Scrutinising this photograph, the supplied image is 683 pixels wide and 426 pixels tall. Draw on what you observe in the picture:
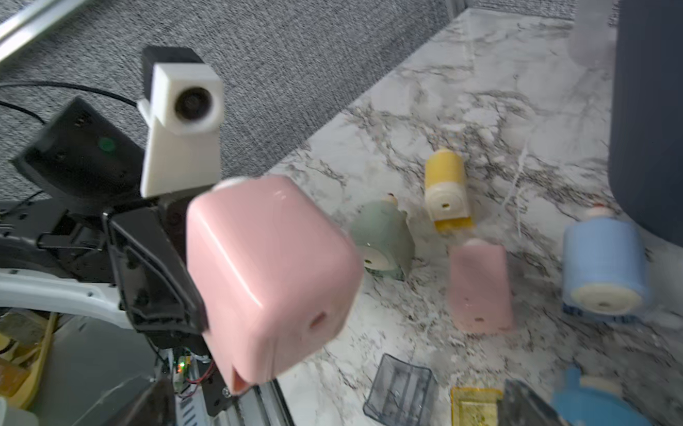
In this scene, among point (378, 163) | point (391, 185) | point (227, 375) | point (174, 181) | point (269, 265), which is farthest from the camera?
point (378, 163)

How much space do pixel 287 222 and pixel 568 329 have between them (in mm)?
332

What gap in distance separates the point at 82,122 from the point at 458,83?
1.940 ft

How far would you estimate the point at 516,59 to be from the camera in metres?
0.61

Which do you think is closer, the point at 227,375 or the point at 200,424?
the point at 227,375

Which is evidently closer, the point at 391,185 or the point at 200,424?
the point at 200,424

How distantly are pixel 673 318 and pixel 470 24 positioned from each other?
2.080ft

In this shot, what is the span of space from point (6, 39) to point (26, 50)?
31mm

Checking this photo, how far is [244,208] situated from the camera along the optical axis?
14.0cm

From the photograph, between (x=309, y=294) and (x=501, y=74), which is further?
(x=501, y=74)

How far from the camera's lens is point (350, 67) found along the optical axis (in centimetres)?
77.8

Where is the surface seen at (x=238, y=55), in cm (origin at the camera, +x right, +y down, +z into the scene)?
(-19.8, -28.2, 65.4)

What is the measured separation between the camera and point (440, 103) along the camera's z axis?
2.058 feet

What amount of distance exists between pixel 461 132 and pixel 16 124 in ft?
2.33

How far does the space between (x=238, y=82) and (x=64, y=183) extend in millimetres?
497

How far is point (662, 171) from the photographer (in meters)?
0.28

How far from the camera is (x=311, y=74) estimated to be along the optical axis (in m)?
0.74

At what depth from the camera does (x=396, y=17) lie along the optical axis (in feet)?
2.56

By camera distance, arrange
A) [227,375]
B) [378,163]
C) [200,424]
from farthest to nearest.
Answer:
[378,163]
[200,424]
[227,375]

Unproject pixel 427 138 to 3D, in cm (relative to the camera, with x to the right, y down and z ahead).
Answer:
(14.4, -11.9, 58.6)

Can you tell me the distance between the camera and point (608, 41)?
0.932 feet

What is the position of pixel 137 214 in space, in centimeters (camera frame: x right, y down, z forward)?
(-11.5, 0.1, 19.2)

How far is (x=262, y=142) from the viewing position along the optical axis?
756mm
